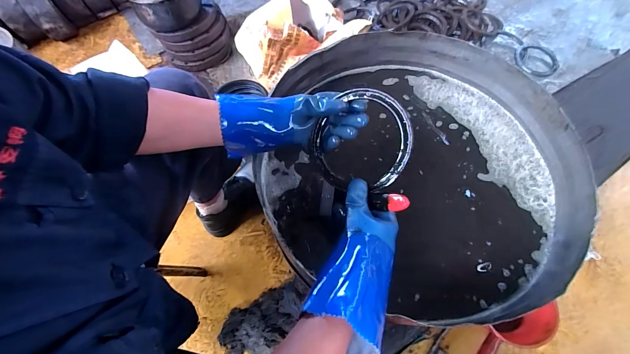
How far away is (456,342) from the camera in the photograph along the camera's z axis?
673mm

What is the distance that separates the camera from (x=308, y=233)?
0.513 meters

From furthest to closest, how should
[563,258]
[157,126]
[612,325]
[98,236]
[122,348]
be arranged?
[612,325] → [563,258] → [157,126] → [98,236] → [122,348]

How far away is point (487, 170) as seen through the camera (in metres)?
0.553

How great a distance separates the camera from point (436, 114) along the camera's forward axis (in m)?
0.607

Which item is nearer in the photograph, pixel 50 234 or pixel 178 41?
pixel 50 234

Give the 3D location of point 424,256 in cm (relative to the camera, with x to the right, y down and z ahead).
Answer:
(18.2, 13.3, 48.3)

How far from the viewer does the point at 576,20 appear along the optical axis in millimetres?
1045

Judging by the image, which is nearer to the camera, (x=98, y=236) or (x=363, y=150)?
(x=98, y=236)

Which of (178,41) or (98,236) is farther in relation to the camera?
(178,41)

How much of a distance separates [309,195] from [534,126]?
453mm

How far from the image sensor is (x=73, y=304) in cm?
22.3

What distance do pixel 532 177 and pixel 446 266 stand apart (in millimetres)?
248

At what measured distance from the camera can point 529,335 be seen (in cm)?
64.0

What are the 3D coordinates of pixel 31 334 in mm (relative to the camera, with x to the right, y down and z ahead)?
(-185, 103, 189)

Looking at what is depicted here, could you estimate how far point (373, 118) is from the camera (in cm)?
60.8

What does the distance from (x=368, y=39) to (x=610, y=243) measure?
0.813 m

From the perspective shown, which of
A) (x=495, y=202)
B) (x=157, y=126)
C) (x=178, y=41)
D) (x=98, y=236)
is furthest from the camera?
(x=178, y=41)

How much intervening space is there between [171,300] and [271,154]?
11.80 inches

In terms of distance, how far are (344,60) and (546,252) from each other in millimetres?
515

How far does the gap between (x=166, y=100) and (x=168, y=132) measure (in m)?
0.040

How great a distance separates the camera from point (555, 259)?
0.462 metres

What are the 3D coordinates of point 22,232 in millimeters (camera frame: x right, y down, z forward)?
(-220, 42, 218)
